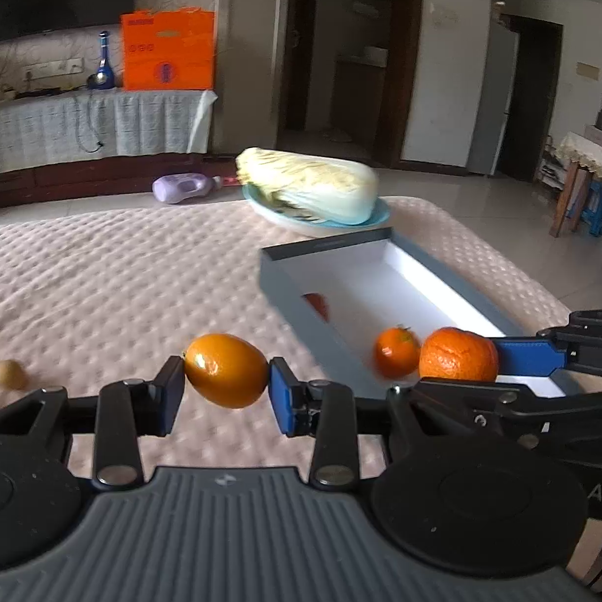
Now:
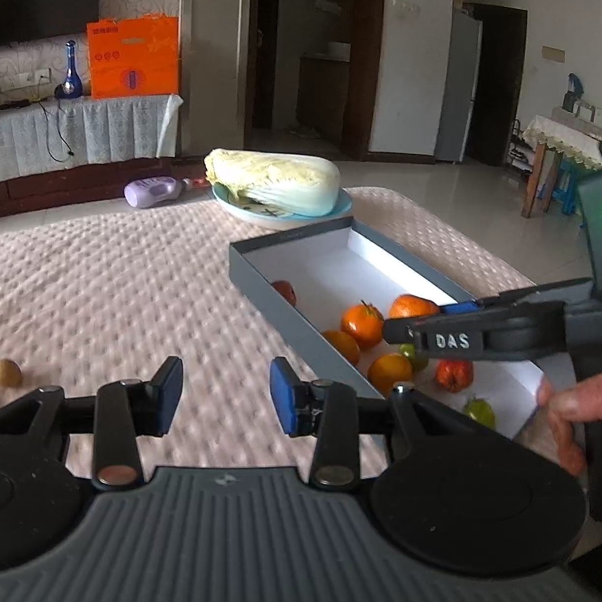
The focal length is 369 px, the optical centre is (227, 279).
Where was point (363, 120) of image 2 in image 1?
[397, 127]
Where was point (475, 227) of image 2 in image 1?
[503, 242]
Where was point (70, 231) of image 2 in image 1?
[92, 225]
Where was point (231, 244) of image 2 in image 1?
[262, 250]
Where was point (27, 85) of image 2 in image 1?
[59, 74]
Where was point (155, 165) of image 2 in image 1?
[185, 161]
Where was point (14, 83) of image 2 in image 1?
[45, 71]
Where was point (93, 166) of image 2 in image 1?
[123, 158]
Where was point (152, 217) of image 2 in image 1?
[180, 214]
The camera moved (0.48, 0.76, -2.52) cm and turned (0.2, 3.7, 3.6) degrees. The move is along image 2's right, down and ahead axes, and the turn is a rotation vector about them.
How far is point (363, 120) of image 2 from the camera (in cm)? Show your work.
Match in image 1: (397, 127)
Lens distortion: too large to triangulate
Depth ~ 246.3 cm
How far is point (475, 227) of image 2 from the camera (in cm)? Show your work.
Match in image 1: (503, 242)
Lens distortion: too large to triangulate
Depth ~ 184.2 cm
